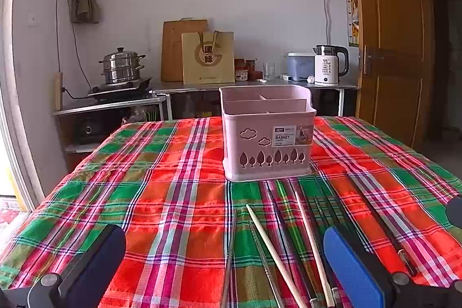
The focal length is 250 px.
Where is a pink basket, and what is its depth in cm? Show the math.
Pixel: (267, 135)
Edges: (223, 134), (313, 130)
Apparent size = sqrt((313 - 223)**2 + (134 - 130)**2) = 90 px
Real size ~ 14.5 cm
Depth = focal length * real size / apparent size = 250 * 14.5 / 90 = 40.3 cm
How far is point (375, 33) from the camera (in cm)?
120.0
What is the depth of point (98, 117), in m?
1.422
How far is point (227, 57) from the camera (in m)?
1.421
